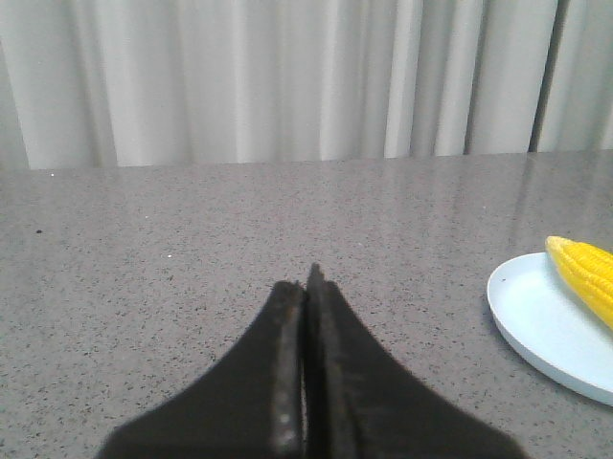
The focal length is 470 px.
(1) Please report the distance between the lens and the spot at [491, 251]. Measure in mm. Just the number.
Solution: 490
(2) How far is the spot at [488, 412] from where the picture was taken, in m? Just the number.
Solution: 0.306
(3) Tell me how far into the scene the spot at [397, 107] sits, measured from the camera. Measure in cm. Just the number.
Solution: 74.4
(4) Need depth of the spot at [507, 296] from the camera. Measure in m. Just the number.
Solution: 0.407
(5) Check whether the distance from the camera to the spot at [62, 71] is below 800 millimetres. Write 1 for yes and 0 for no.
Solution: 1
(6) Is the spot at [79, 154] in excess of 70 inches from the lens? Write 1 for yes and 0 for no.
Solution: 0
